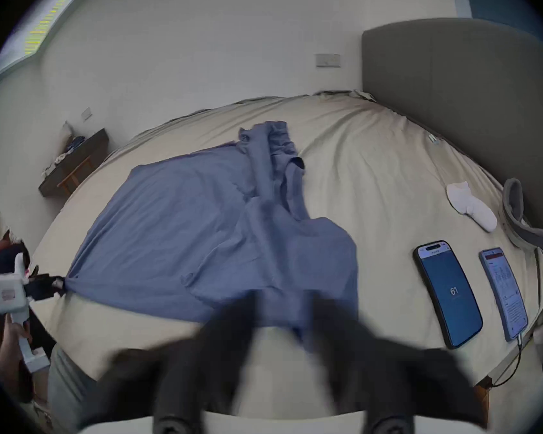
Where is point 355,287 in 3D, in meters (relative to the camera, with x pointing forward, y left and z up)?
(0.185, -0.094, -0.081)

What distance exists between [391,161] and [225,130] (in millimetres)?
602

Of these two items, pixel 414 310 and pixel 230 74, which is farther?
pixel 230 74

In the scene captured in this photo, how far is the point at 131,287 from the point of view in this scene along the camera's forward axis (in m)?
0.219

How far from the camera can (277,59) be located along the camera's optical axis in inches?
36.90

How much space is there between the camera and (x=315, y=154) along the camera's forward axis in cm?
41.6

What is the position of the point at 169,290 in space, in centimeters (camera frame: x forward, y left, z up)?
(20.9, 13.7, -9.8)

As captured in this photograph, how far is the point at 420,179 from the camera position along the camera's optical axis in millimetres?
298

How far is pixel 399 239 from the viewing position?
218 millimetres

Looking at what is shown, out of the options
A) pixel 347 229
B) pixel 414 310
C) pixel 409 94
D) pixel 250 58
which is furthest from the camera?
pixel 250 58

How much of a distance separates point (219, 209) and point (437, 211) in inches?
15.54

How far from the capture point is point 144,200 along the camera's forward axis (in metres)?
0.403

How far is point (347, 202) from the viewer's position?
28.7cm

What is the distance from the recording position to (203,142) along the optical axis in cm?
62.4

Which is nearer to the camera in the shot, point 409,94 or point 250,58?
point 409,94

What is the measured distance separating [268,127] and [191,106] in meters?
1.056

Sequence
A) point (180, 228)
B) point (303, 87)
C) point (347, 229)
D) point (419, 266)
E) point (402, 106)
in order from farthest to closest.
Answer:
point (303, 87), point (402, 106), point (180, 228), point (347, 229), point (419, 266)

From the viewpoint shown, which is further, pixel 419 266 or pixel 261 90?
pixel 261 90

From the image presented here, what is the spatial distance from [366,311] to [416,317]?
0.065 metres

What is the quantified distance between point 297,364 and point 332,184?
28.9cm

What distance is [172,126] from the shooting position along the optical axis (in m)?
1.049

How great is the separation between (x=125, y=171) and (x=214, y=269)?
764 millimetres

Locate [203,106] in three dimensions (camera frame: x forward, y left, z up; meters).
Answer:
(1.165, 0.524, 0.829)
